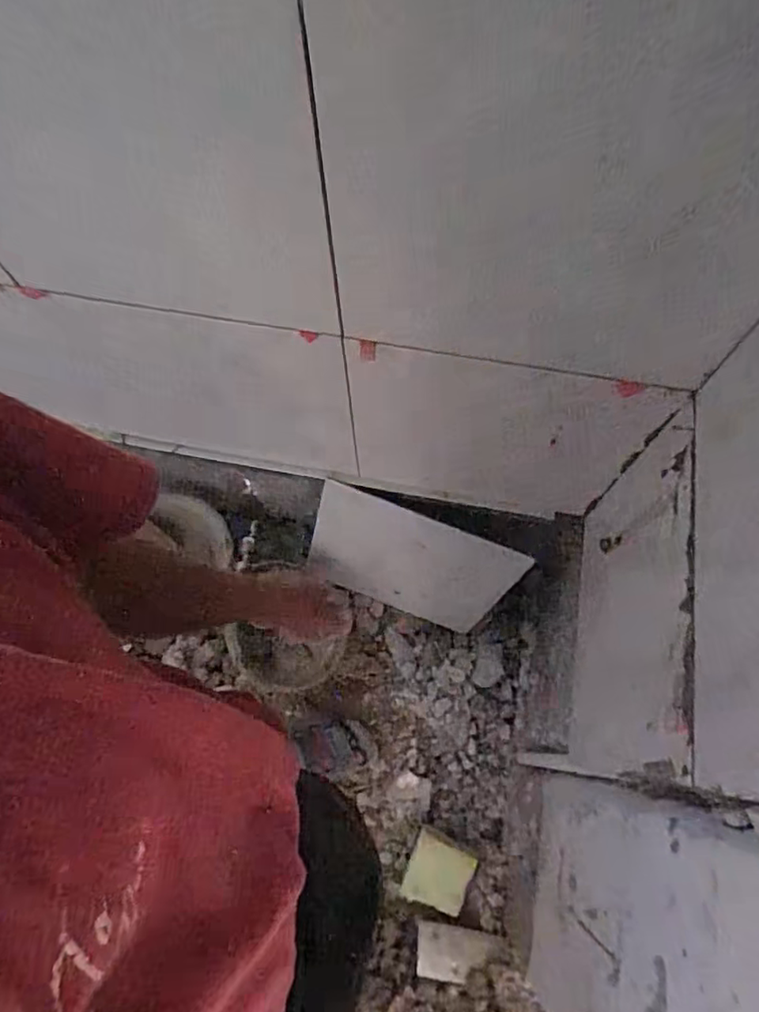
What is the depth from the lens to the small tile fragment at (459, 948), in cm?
115.8
